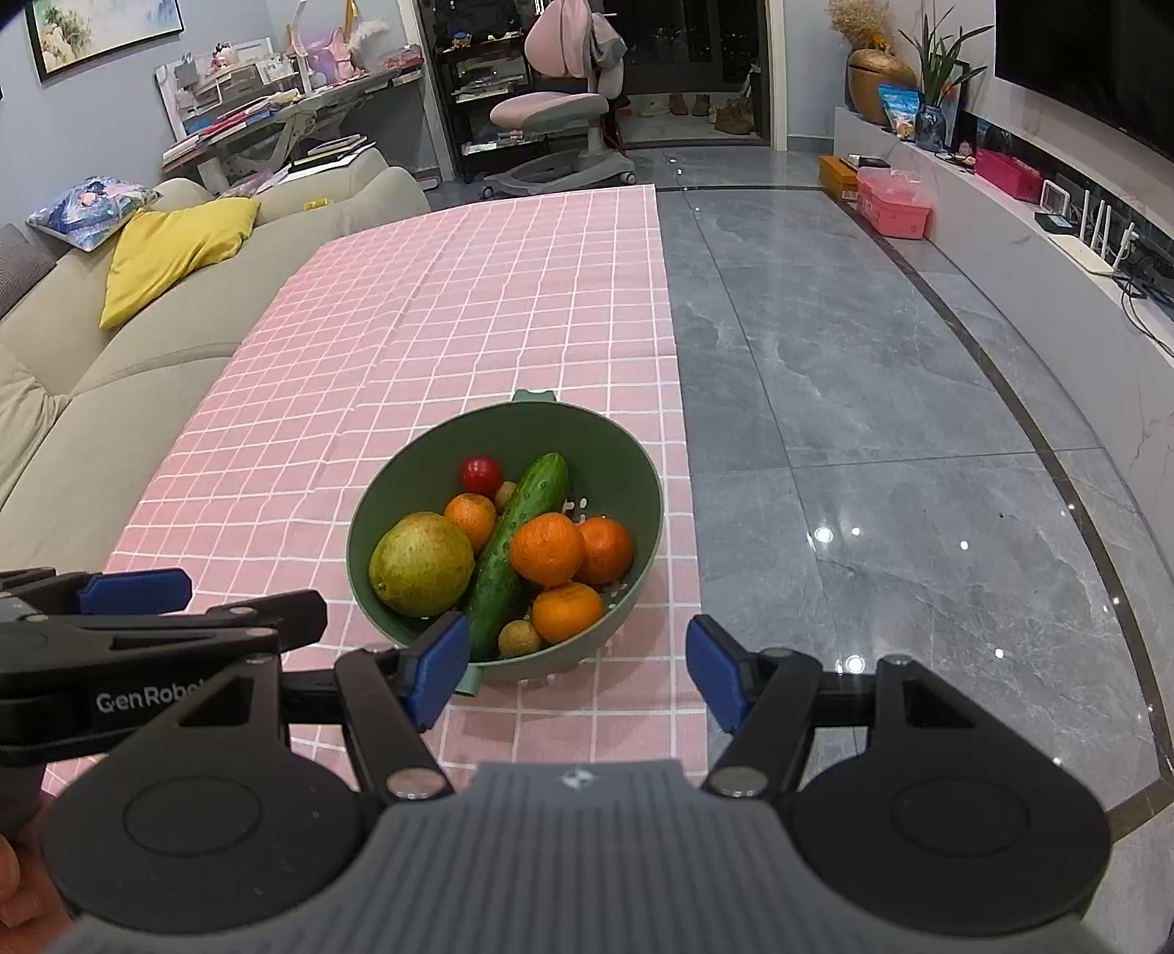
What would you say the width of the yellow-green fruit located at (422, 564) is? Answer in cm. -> 5.8 centimeters
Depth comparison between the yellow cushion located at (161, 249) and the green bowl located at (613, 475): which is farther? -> The yellow cushion
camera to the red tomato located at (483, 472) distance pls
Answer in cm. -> 38.7 centimeters
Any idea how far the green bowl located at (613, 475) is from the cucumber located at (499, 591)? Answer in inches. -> 4.3 inches
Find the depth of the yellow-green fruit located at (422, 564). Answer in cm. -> 30.5 centimeters
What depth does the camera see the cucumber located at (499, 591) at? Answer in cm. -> 34.1 centimeters
